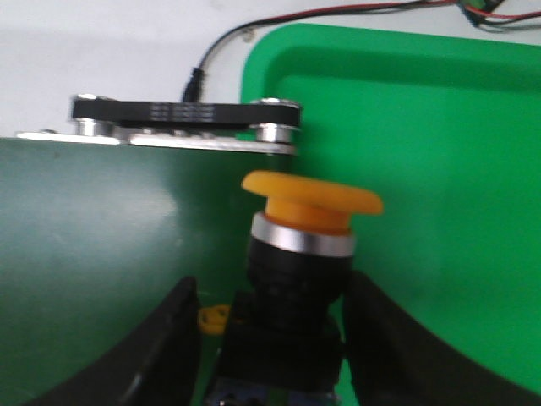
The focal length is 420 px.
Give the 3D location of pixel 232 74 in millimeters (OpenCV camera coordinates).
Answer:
(-23, -77, 271)

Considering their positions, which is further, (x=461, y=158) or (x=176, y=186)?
(x=461, y=158)

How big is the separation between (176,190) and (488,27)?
24.7cm

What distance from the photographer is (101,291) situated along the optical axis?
0.629 ft

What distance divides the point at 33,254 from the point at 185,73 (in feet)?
0.46

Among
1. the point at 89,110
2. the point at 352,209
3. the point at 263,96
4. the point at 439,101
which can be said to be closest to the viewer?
the point at 352,209

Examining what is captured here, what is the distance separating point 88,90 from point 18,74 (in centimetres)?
4.1

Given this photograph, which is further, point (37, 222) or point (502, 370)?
point (502, 370)

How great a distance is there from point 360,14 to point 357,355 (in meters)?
0.26

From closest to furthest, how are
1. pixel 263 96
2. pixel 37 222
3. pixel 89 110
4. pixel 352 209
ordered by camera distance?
pixel 352 209, pixel 37 222, pixel 89 110, pixel 263 96

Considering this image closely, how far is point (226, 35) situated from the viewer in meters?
0.27

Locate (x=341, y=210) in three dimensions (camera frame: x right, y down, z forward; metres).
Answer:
(0.020, 0.005, 0.113)

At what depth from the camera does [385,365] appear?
7.1cm

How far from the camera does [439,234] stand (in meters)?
0.29

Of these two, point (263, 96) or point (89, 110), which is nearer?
point (89, 110)

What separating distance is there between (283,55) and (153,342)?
0.660 ft

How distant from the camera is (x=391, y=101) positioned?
28.2 cm

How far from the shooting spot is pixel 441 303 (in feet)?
0.93

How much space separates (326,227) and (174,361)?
2.19 inches

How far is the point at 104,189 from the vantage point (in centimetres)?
19.2

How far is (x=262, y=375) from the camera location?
105 millimetres

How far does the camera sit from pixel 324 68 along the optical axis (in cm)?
26.8

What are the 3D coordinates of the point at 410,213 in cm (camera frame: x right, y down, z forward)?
(9.7, 1.4, 28.4)
